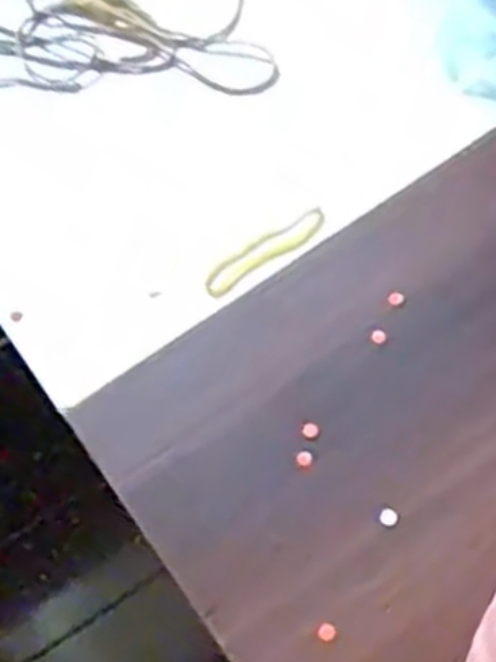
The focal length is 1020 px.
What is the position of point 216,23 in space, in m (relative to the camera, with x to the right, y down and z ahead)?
(-0.013, -0.134, 0.446)

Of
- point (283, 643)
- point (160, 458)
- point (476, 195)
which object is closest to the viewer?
point (283, 643)

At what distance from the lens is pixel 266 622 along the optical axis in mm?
324

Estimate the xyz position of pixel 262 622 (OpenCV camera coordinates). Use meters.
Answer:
(0.005, 0.092, 0.324)

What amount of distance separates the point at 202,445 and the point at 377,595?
0.08m

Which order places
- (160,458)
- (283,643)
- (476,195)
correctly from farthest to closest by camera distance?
(476,195) → (160,458) → (283,643)

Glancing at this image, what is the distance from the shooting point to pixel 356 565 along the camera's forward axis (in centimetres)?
33.3

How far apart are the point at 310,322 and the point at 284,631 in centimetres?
11.1

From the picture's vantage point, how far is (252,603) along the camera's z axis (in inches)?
12.85

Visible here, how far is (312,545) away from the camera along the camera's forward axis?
0.34 m

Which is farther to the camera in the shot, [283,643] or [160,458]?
[160,458]

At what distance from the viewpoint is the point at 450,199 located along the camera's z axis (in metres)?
0.39

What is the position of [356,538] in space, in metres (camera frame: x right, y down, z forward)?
(0.036, 0.069, 0.336)

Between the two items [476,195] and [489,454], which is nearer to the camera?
[489,454]

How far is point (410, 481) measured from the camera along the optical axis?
343 mm

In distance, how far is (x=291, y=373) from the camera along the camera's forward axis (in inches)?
14.37

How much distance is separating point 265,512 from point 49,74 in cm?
21.5

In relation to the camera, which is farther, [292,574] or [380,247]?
[380,247]

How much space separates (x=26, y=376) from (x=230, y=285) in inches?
3.20

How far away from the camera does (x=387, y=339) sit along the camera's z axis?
0.36 meters

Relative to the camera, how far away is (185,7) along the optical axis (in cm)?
44.8

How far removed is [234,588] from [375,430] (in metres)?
0.07

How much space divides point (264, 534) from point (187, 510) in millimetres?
27
